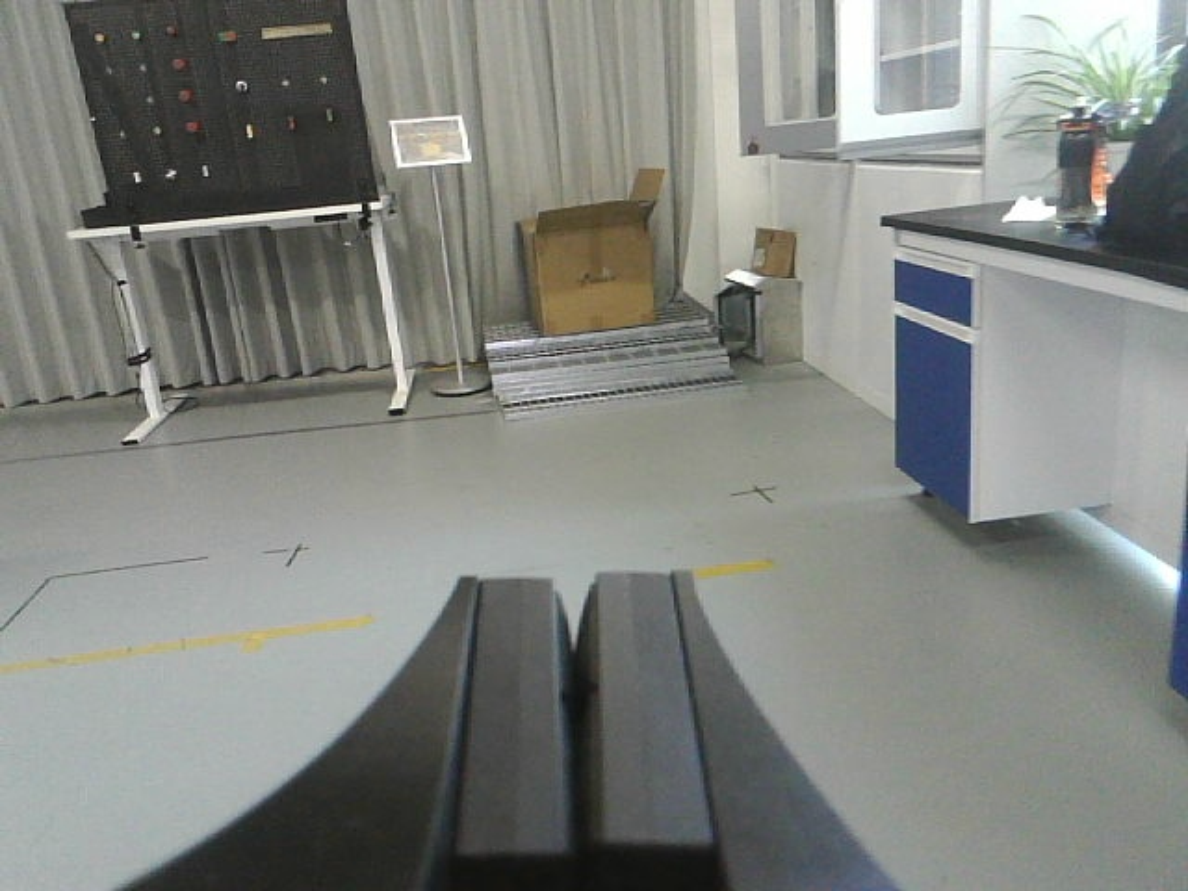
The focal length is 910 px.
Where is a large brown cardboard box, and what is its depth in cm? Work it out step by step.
Location: (587, 251)
Edge pixels: (592, 205), (607, 327)
Span in the image = √((607 − 592)² + (327 − 205)²) = 123 px
Real span ≈ 52.0 cm
Depth = focal length × real span / span in the image = 910 × 52.0 / 123 = 384.7 cm
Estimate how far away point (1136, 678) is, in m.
1.656
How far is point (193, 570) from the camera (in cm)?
242.9
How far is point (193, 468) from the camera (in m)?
3.259
